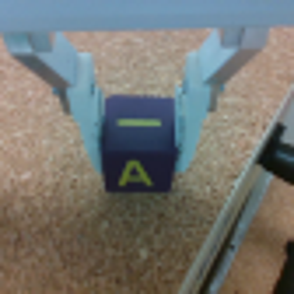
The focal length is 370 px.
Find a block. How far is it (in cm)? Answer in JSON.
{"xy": [138, 152], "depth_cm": 18.0}
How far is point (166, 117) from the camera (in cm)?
19.0
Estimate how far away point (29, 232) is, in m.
0.193
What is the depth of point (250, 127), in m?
0.251
